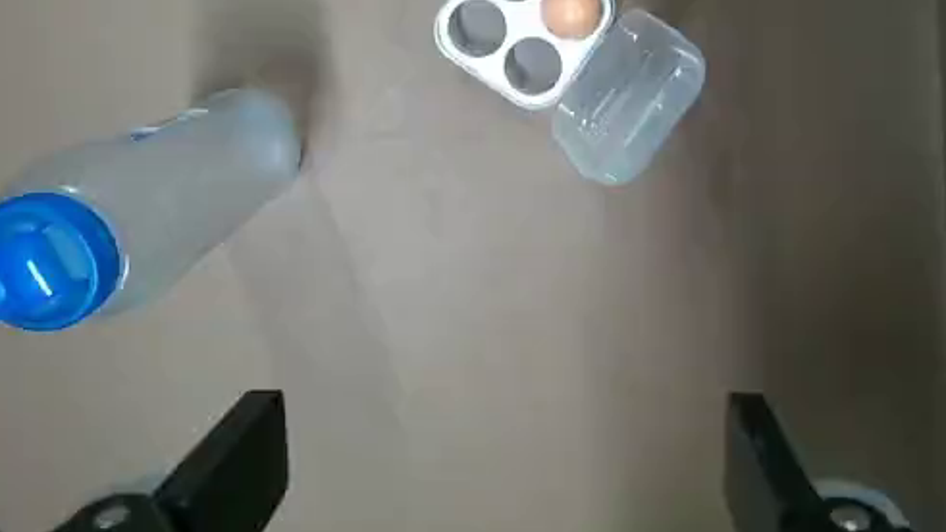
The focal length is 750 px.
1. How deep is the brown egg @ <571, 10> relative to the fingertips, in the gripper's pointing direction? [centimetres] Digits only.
35.0
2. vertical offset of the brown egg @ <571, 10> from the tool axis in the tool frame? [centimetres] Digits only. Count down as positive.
-10.6
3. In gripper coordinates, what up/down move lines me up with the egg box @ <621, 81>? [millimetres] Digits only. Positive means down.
-59
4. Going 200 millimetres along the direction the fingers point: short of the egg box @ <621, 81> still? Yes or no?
Yes
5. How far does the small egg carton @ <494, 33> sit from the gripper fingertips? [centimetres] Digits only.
40.2
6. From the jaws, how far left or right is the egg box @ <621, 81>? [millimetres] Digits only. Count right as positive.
+49
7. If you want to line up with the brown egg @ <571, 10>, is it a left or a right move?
right
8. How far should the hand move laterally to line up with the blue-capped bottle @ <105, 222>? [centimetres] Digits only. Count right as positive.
-19.8
